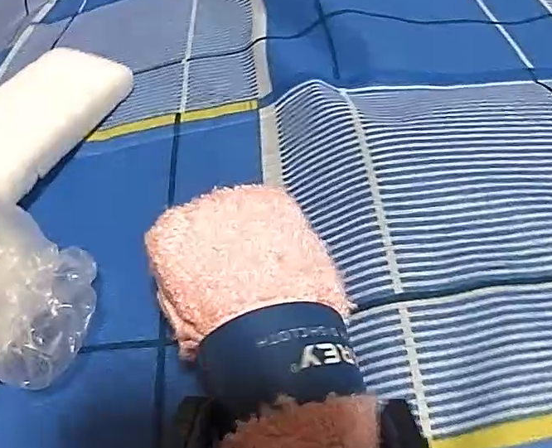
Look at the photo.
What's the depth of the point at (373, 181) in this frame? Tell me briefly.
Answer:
7.2 inches.
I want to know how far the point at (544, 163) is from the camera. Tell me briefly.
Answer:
That's 7.0 inches.
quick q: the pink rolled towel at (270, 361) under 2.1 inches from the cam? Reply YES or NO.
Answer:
NO
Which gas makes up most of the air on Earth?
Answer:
Nitrogen
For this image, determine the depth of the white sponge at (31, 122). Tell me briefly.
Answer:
The camera is 8.2 inches from the white sponge at (31, 122).
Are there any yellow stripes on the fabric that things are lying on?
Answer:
Yes, the fabric has yellow stripes.
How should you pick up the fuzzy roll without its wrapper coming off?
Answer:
Close gently around the band and lift the roll and wrapper together, so that the band doesn't slide off.
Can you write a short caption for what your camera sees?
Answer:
A rolled pink cloth with a dark band sits near a white block and clear plastic on blue patterned fabric.
